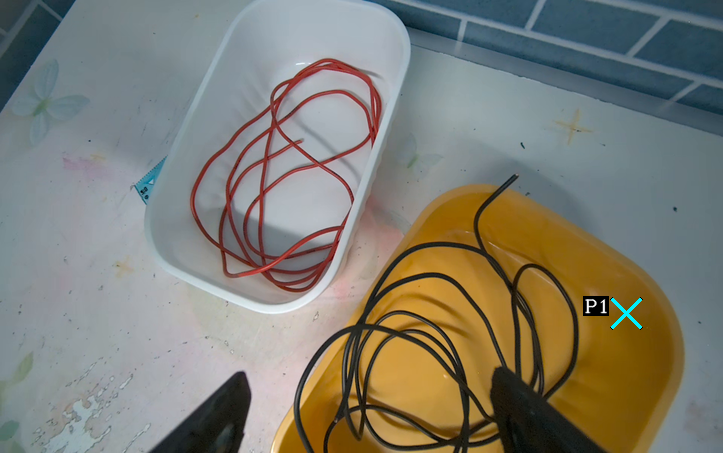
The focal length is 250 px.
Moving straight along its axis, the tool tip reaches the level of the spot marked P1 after 0.066 meters.
